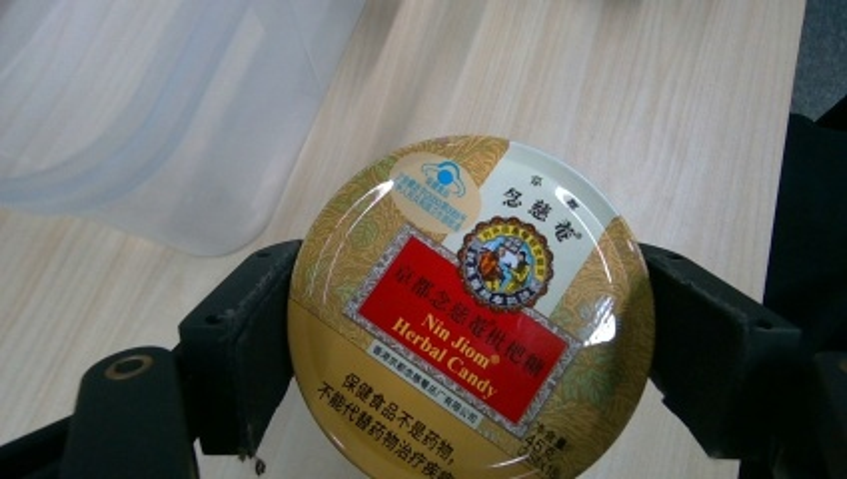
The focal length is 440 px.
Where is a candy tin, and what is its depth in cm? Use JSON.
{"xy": [472, 300], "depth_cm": 8.0}
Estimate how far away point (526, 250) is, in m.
0.08
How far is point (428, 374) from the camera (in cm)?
7.9
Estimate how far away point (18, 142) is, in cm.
20.9
